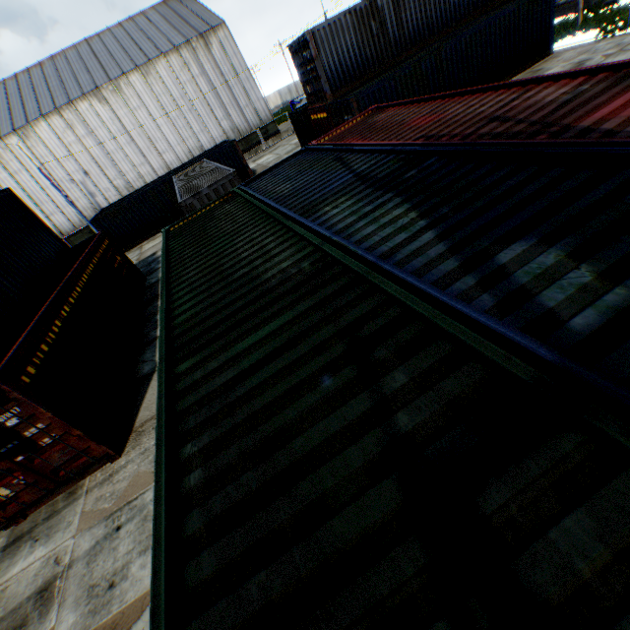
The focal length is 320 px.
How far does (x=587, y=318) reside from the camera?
2.04m

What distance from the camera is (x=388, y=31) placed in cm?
1586

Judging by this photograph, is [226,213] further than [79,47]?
No

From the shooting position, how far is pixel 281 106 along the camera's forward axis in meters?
76.9

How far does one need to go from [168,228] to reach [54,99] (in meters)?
36.2

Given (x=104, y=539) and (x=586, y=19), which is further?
(x=586, y=19)

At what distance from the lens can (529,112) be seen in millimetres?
4934

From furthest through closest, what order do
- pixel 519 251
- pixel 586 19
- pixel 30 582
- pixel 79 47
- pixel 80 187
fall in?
1. pixel 79 47
2. pixel 80 187
3. pixel 586 19
4. pixel 30 582
5. pixel 519 251

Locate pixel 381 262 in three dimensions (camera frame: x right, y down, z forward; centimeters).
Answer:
(70, -55, 331)

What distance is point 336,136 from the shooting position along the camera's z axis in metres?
9.72

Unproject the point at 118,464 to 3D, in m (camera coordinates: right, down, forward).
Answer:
(-4.48, 3.40, 7.18)

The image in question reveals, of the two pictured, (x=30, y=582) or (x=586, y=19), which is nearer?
(x=30, y=582)

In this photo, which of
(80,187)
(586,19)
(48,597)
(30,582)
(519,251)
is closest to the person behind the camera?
(519,251)

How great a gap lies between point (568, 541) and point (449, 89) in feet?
64.8

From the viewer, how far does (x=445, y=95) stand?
24.8 ft

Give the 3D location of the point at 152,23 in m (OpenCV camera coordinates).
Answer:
(-18.38, -32.92, 35.53)

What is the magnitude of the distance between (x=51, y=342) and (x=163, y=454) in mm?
7146

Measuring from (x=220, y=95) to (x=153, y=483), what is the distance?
39133 millimetres

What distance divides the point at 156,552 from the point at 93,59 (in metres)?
48.9

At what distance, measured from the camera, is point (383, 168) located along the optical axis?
5.77m

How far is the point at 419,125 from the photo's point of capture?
688 cm

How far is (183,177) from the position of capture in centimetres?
1952

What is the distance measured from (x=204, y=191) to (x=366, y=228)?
33.2 feet
